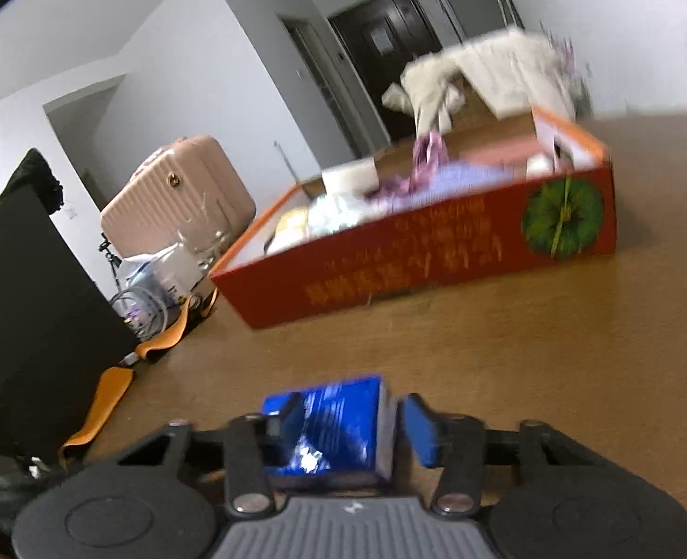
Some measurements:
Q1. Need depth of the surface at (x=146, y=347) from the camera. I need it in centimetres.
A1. 40.7 cm

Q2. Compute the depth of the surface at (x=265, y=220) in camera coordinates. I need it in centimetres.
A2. 39.1 cm

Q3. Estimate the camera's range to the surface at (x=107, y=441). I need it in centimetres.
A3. 29.8 cm

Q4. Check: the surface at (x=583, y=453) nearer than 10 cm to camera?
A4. yes

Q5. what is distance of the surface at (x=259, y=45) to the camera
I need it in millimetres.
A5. 2351 mm

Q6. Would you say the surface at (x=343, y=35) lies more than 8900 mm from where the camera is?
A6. no

